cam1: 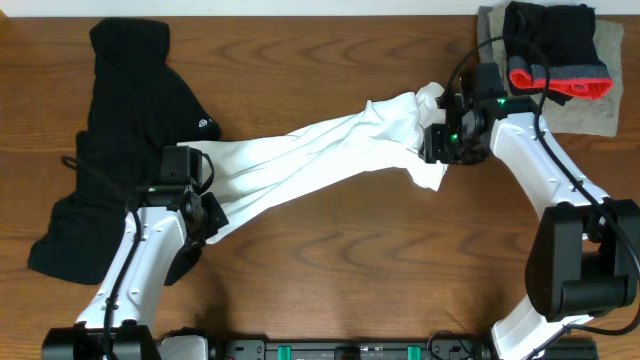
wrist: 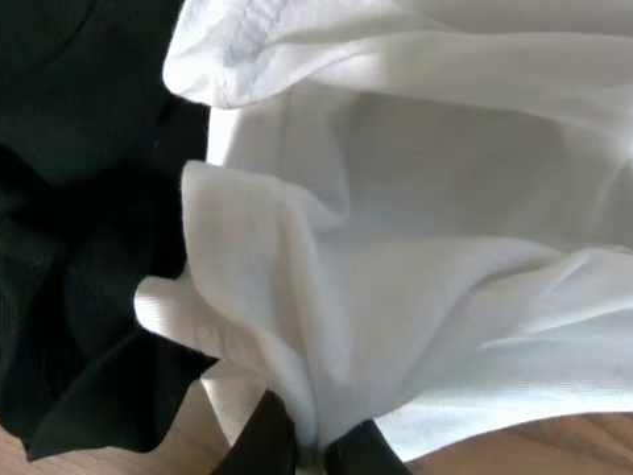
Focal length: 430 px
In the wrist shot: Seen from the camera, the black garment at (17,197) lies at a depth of 109 mm.
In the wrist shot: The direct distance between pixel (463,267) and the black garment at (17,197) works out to 122 mm.
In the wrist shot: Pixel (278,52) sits 108 mm from the camera.
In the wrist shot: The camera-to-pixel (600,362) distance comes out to 136 mm.
